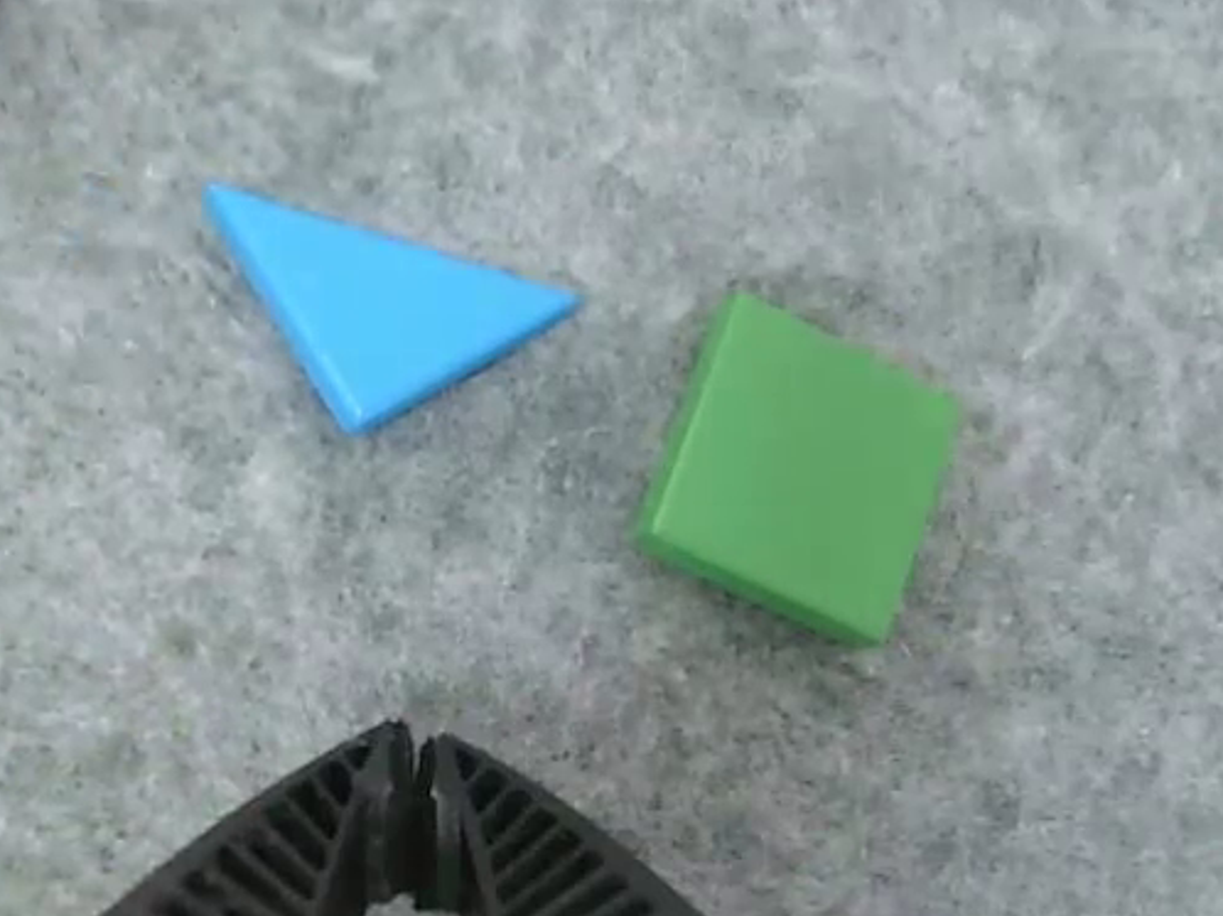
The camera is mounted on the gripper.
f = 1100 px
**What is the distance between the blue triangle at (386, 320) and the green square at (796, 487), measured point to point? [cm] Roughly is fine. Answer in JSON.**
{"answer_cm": 6}

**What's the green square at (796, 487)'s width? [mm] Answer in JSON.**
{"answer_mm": 36}

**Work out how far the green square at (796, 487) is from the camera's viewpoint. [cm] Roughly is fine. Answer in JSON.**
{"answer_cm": 14}

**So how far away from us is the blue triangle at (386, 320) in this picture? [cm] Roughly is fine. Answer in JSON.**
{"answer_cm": 14}

